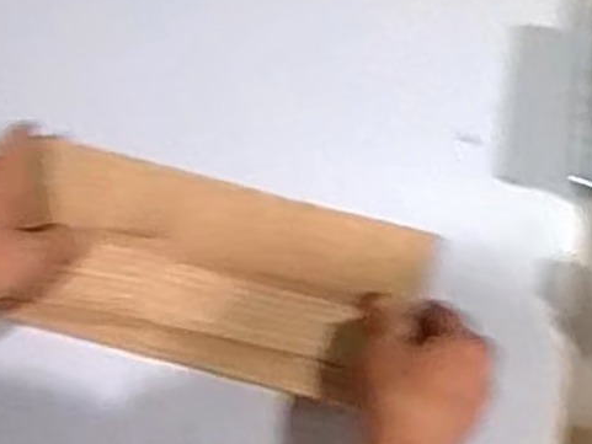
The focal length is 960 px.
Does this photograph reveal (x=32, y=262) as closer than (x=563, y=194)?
Yes

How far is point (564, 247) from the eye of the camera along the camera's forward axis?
702mm

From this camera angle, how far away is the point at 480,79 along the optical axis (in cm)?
78.6

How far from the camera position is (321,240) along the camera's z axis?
0.667 meters

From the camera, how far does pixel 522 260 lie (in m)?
0.723

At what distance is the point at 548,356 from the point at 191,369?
10.02 inches

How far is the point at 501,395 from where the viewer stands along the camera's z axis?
680 millimetres

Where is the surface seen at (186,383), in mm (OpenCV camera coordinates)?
(-77, 113, 675)

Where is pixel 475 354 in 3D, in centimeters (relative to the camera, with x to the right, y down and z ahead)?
(10.8, 8.0, 57.5)

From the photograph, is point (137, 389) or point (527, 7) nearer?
point (137, 389)

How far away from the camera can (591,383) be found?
1212 millimetres

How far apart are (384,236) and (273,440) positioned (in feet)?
0.520

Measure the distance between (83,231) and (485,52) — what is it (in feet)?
1.183

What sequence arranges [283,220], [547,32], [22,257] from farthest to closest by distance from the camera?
1. [547,32]
2. [283,220]
3. [22,257]

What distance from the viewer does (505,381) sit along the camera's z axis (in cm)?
68.5

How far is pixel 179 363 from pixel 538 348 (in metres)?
0.256

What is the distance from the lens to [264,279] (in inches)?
26.08

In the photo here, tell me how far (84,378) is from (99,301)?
2.31 inches

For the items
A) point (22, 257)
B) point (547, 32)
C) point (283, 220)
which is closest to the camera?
point (22, 257)

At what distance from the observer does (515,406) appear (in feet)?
2.211

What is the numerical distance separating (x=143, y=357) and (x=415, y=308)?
19.5cm

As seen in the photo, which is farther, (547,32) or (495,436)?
(547,32)

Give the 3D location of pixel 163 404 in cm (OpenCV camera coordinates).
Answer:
(-9.2, 12.7, 67.2)
